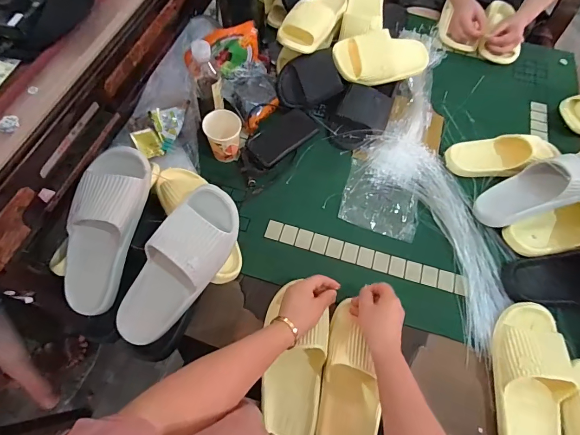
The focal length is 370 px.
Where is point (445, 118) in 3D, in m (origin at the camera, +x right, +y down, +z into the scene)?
(0.371, -0.235, 0.875)

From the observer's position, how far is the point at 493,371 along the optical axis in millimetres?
607

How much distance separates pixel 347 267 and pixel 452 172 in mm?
322

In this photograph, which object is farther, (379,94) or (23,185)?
(379,94)

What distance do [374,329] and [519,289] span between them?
30.8 cm

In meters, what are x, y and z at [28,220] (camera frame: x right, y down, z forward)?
(-0.378, 0.005, 0.531)

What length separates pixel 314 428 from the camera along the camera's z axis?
0.56 m

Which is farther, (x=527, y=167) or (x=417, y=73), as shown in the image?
(x=417, y=73)

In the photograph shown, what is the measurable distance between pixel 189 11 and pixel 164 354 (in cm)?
69.7

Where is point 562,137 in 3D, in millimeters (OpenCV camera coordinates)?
(650, -190, 878)

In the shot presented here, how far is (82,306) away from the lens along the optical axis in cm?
58.7

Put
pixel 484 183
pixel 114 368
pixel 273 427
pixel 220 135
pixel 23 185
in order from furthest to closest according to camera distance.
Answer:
pixel 114 368
pixel 484 183
pixel 220 135
pixel 273 427
pixel 23 185

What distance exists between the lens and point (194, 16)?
0.84 m

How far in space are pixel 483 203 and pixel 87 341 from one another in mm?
1115

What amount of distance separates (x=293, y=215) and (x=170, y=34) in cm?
44.4

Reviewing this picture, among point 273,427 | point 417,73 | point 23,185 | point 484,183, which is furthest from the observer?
point 417,73

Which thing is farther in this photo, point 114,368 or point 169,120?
point 114,368

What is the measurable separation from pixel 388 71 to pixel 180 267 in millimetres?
621

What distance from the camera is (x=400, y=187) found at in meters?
0.77

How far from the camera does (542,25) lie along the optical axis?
116.0 cm

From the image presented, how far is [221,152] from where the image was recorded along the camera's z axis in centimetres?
74.2

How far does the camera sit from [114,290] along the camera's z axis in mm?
609

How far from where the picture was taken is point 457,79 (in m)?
0.94
